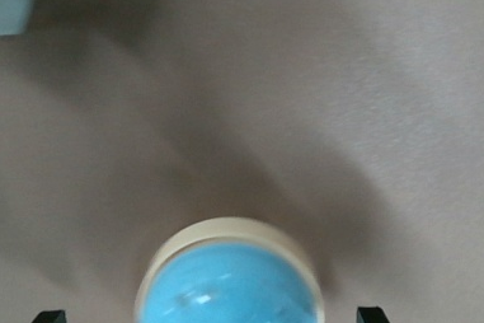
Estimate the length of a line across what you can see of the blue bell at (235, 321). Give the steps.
Actual span ≈ 6.0 cm
Opposite edges: (135, 321), (324, 321)
Span in the image = 324 - 135 = 189 px
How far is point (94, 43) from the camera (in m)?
0.160
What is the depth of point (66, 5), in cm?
15.8
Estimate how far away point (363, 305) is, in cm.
17.7
